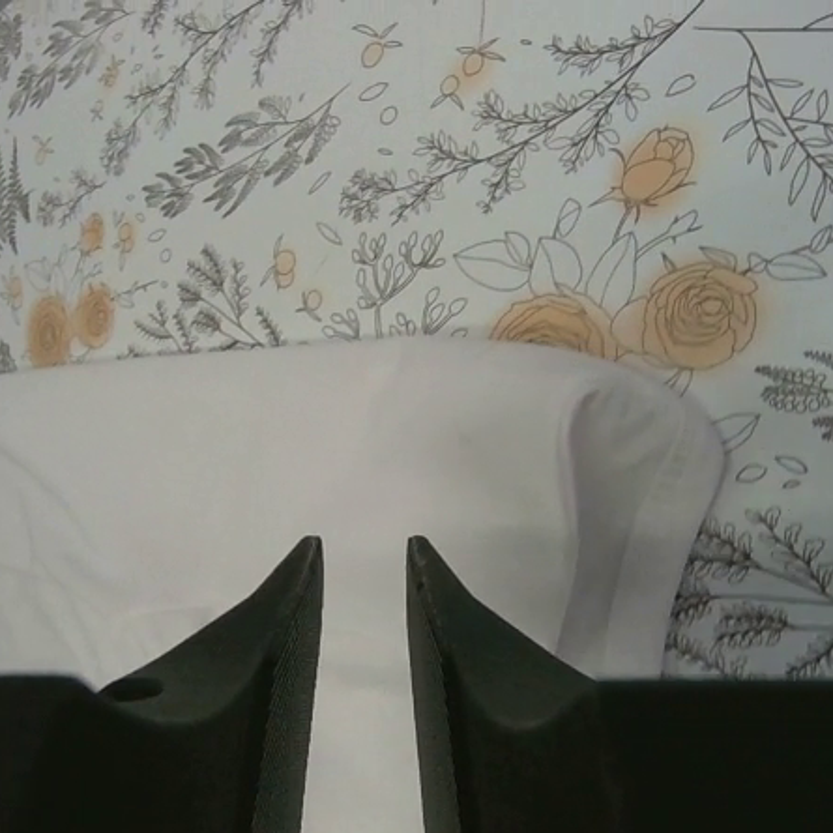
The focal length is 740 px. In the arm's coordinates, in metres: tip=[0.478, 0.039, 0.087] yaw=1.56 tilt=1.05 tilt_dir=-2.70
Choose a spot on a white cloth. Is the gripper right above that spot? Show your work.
White cloth: pixel (62, 519)
Where the gripper would land: (514, 532)
Error right in the image ≈ -0.237 m
Error up in the image ≈ -0.006 m
Image right, in the arm's axes = (cos(yaw), sin(yaw)) = (cos(1.56), sin(1.56)) = (0.011, 1.000)
Image up, in the arm's axes = (-sin(yaw), cos(yaw)) = (-1.000, 0.011)
Move = error right · image right + error up · image up = -0.237 · (0.011, 1.000) + (-0.006) · (-1.000, 0.011) = (0.003, -0.237) m
Goal = tip + move = (0.478, 0.039) + (0.003, -0.237) = (0.481, -0.198) m
Distance to move = √(0.003² + (-0.237)²) = 0.237 m
Lined up (within 0.02 m)? 0.237 ≥ 0.02, so no
